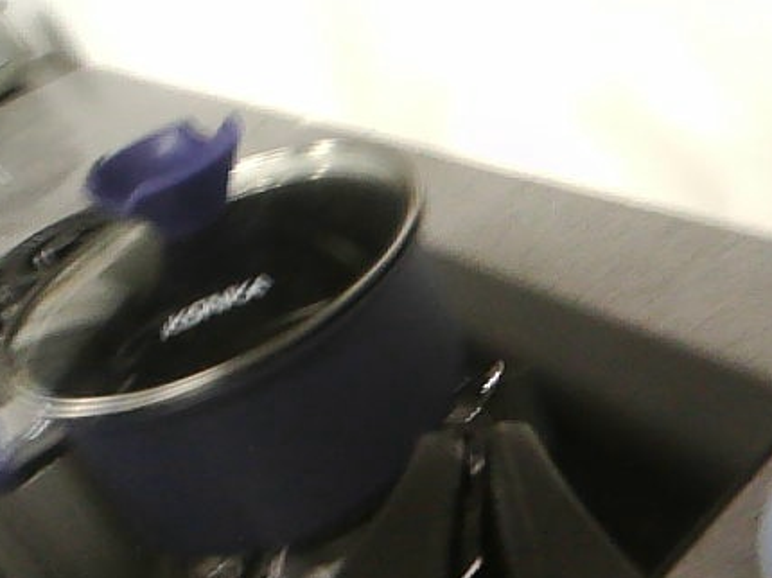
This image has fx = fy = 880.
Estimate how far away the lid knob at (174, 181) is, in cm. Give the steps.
True size ≈ 5.0 cm
Endpoints: (110, 214), (234, 152)
Size in the image = √((234 - 110)² + (214 - 152)²) = 139 px
Depth = focal length × true size / size in the image = 880 × 5.0 / 139 = 31.7 cm
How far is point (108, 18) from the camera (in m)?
1.183
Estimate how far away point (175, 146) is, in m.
0.350
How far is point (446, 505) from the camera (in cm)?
8.5
